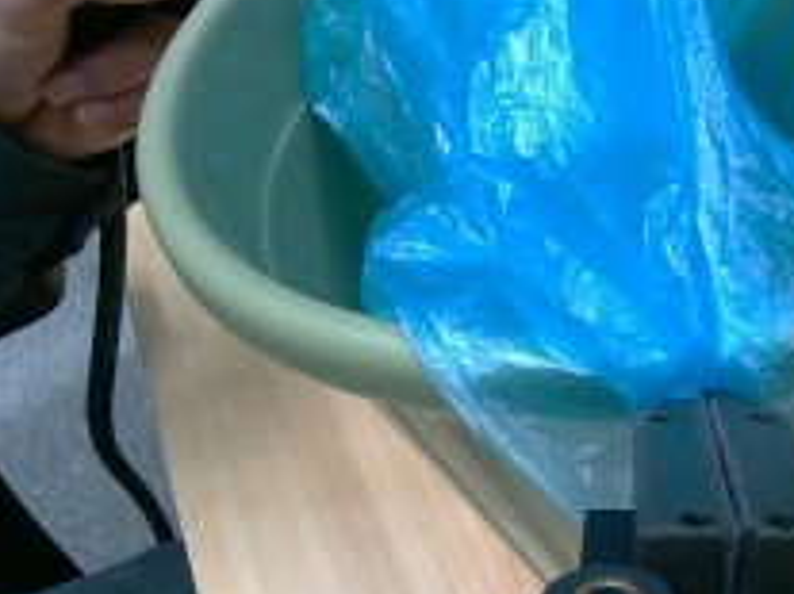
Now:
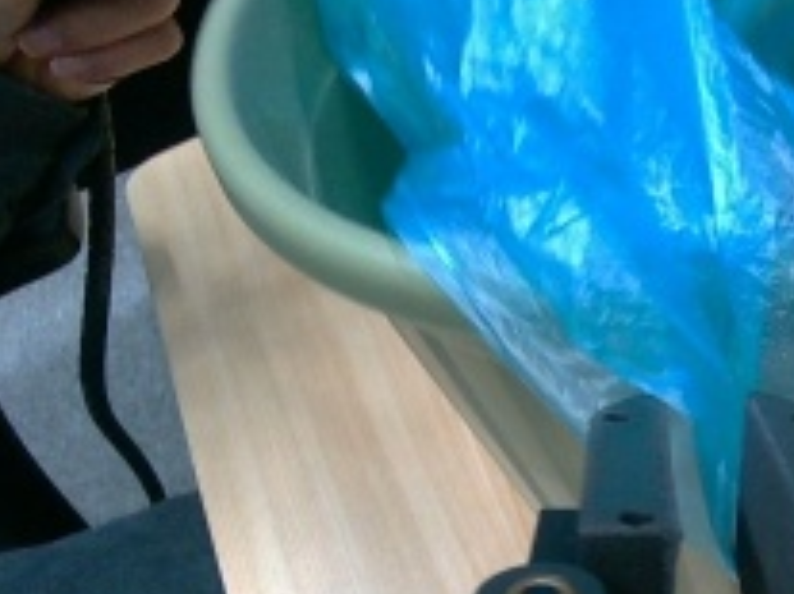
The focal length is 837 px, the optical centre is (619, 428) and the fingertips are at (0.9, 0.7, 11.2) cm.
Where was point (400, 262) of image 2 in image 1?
[370, 337]
